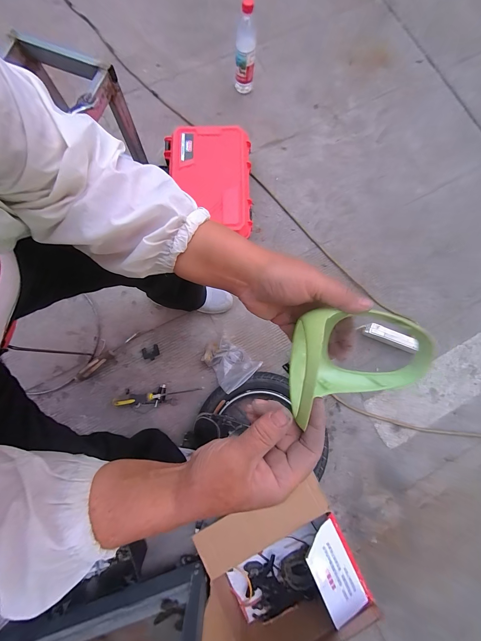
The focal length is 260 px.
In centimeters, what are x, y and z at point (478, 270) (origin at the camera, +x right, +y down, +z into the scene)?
(82.1, -17.2, 89.9)

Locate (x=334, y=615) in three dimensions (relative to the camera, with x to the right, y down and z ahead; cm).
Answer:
(20.1, 63.0, 55.5)

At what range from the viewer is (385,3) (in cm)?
118.5

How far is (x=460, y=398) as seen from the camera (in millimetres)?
808

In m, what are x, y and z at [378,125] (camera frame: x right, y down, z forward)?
(0.524, -0.740, 0.989)

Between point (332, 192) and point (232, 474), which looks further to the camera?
point (332, 192)

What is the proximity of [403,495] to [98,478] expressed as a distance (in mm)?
877

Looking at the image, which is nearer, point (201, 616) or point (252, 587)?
point (201, 616)

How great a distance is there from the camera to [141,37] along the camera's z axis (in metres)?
1.03

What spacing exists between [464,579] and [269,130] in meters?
1.56

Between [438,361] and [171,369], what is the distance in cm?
83.5

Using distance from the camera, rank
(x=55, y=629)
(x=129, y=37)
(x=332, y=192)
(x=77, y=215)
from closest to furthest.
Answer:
(x=77, y=215)
(x=55, y=629)
(x=332, y=192)
(x=129, y=37)

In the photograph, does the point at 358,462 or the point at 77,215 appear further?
the point at 358,462

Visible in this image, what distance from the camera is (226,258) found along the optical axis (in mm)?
257

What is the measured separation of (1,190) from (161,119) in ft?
3.25

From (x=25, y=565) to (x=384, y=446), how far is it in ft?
2.81

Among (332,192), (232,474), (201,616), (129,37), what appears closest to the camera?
(232,474)

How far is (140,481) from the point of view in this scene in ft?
0.77

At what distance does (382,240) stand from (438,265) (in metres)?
0.21

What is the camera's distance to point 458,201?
92.2 cm

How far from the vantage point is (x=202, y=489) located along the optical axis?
210 mm

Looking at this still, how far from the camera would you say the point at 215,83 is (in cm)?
104.3

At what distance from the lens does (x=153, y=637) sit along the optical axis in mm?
599
